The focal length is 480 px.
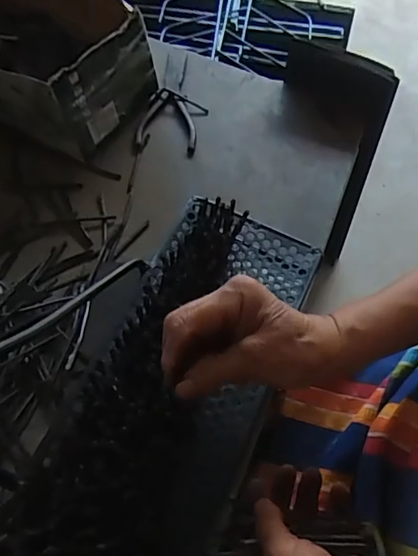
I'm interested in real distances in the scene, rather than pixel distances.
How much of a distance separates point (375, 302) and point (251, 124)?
45.5cm

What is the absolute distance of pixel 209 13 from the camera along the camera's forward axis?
1.594 m

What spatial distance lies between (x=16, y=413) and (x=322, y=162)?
1.548 feet

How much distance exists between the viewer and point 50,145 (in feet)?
2.232

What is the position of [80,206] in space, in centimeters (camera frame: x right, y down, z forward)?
(-15.4, -8.2, 62.1)

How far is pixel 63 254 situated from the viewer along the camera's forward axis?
58.8 centimetres

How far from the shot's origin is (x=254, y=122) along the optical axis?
0.715 metres

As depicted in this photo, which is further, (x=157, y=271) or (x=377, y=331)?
(x=157, y=271)

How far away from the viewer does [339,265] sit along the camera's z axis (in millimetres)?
1175

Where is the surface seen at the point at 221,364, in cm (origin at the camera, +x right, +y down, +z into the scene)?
(0.9, 5.4, 29.4)

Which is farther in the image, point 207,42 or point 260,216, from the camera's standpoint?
point 207,42

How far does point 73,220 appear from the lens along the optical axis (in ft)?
1.978

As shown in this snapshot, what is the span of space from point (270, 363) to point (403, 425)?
13.7 cm

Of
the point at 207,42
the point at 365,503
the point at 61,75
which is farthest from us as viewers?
the point at 207,42

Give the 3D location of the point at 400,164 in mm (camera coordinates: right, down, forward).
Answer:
(578, -332, 1469)

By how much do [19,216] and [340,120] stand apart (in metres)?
0.438

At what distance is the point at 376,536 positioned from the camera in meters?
0.319

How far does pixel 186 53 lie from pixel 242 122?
0.143m

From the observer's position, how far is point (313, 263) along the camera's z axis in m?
0.478

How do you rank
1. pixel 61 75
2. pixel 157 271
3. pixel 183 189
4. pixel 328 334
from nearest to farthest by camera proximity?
pixel 328 334 < pixel 157 271 < pixel 61 75 < pixel 183 189

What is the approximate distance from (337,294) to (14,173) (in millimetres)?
763

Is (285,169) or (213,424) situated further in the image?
(285,169)

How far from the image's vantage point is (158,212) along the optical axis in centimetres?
61.6
